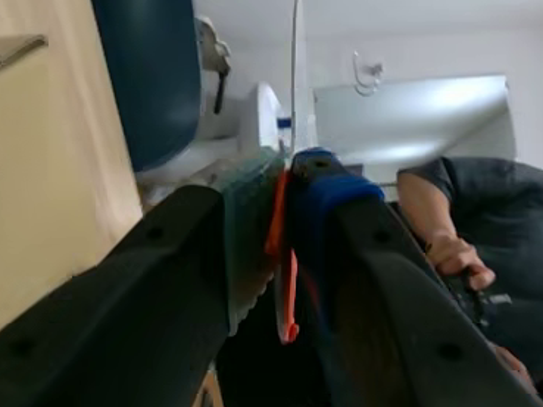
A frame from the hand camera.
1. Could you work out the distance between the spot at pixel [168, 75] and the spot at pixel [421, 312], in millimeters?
~580 mm
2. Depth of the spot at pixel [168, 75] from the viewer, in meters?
~0.618 m
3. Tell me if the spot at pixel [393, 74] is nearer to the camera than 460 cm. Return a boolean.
true
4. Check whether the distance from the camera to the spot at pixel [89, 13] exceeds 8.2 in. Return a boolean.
true
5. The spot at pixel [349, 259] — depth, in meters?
~0.092 m
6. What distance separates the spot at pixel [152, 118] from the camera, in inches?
~24.5 in
